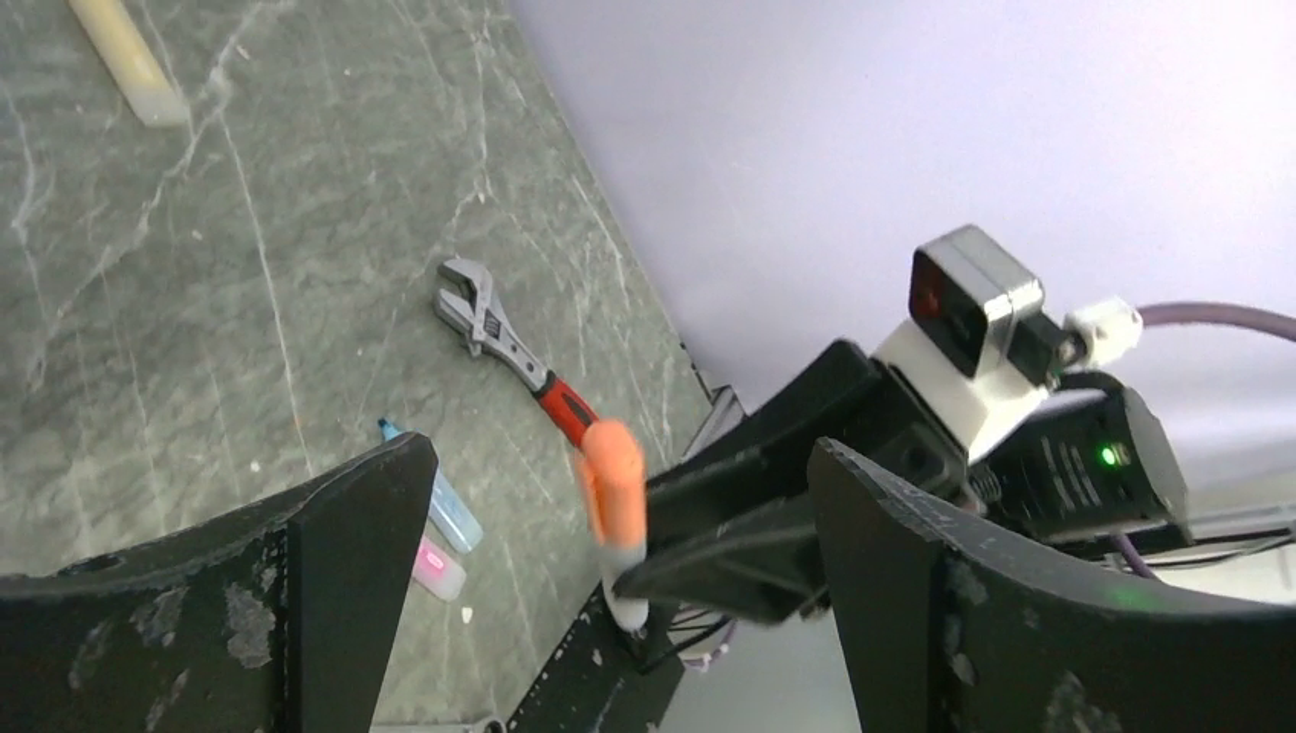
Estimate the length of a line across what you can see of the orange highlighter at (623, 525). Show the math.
Actual size: about 1.7 cm
Edges: (591, 528), (646, 523)
Size in pixels = sqrt((646 - 591)^2 + (528 - 523)^2) = 55 px
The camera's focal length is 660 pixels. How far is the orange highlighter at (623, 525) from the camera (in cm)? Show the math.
Depth = focal length * actual size / size in pixels = 660 * 1.7 / 55 = 20.4 cm
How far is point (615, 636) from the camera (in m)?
0.529
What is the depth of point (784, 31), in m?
0.647
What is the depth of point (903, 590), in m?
0.093
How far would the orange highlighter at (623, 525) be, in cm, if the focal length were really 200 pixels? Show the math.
Depth = focal length * actual size / size in pixels = 200 * 1.7 / 55 = 6.2 cm
